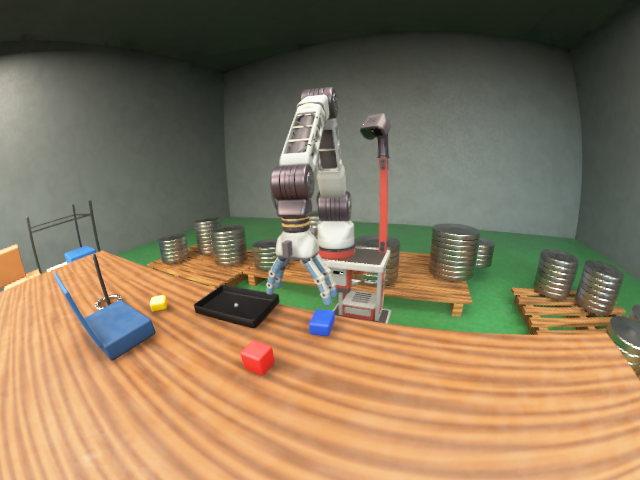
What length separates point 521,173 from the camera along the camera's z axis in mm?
4039

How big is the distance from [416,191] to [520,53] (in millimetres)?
4385

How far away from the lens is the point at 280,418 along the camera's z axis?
1.108 ft

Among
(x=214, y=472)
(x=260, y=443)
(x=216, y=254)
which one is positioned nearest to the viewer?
(x=214, y=472)

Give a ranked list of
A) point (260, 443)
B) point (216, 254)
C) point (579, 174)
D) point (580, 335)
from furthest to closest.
point (579, 174)
point (216, 254)
point (580, 335)
point (260, 443)

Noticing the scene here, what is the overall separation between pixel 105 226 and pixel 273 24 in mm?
5449

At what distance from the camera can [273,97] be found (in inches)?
228.04

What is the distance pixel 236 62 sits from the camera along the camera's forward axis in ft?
18.10

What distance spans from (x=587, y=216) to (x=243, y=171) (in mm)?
8947

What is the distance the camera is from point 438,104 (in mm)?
4394

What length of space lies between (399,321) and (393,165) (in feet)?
13.39

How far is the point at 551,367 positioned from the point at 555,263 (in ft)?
6.65

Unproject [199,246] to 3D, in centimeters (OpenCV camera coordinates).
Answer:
(-171.2, 9.2, 326.9)

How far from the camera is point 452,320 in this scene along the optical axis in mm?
1883

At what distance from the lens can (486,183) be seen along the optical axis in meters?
4.45

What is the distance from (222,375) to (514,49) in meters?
6.99

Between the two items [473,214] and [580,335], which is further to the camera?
[473,214]

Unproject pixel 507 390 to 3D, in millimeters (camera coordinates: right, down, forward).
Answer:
(355, 285, 317)

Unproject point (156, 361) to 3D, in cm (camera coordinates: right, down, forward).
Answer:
(-37.6, 27.9, 44.1)

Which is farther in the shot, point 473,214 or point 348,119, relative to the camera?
point 348,119

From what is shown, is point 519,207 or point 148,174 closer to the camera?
point 519,207

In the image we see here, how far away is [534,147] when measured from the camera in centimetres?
373.8

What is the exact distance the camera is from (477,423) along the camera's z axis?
10.76 inches
